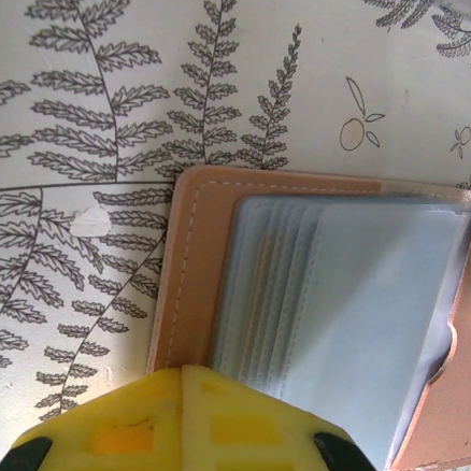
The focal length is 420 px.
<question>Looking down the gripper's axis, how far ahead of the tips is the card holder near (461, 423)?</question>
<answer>0.039 metres</answer>
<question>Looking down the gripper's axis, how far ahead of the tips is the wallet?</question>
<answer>0.007 metres</answer>
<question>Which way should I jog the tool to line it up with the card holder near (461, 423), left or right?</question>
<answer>Right</answer>
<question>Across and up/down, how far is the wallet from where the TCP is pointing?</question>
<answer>Right: 0.018 metres, up: 0.031 metres</answer>
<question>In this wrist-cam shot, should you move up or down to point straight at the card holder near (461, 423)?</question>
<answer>Down</answer>
